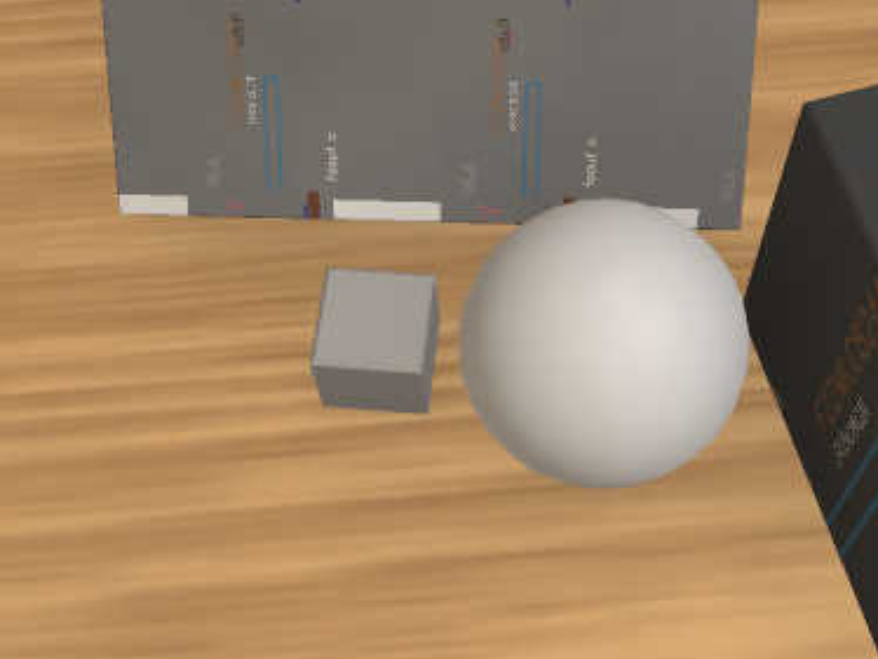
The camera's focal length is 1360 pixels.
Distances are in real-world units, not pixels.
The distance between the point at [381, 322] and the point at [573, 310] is 5 centimetres.
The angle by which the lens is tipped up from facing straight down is 27°.
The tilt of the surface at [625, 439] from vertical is 26°.
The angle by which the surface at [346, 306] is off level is 0°.
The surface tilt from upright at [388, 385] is 0°.
